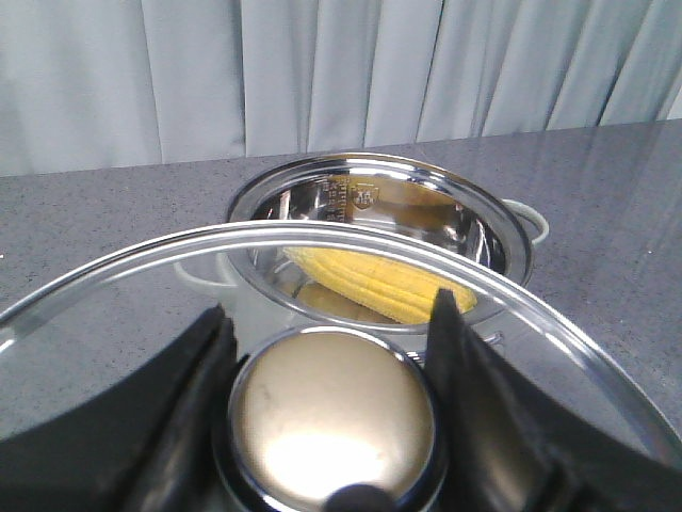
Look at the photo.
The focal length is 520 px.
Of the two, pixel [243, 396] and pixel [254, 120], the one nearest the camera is pixel [243, 396].
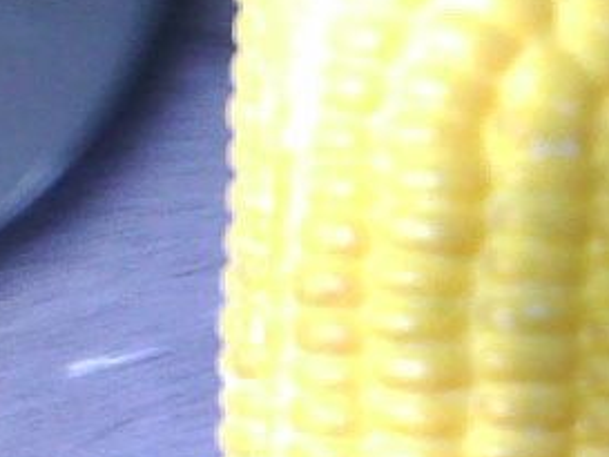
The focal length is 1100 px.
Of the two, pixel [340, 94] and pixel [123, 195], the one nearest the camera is pixel [340, 94].
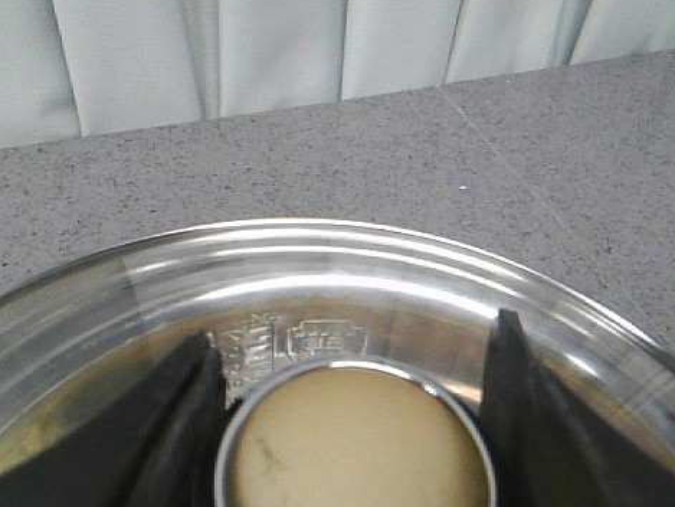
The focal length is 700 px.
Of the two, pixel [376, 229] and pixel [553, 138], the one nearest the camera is pixel [376, 229].
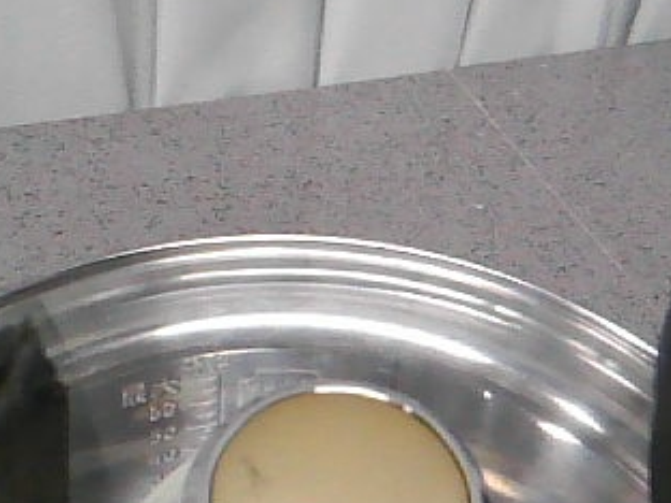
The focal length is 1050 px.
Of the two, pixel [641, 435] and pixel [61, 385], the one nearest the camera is pixel [61, 385].
